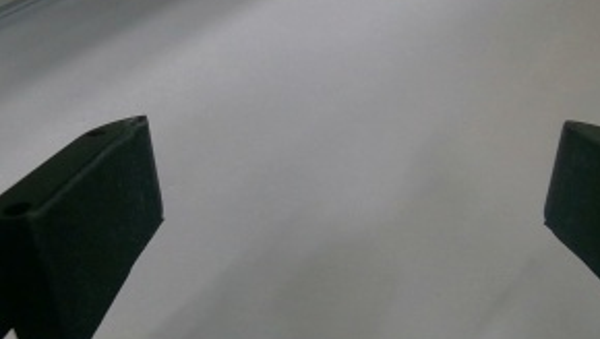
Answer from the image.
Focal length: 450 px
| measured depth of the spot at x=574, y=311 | 12.5 cm |
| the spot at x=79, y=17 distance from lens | 18.7 cm |
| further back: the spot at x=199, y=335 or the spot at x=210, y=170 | the spot at x=210, y=170 |
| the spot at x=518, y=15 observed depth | 18.5 cm |
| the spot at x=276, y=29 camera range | 18.2 cm |
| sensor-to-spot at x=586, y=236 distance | 8.8 cm |
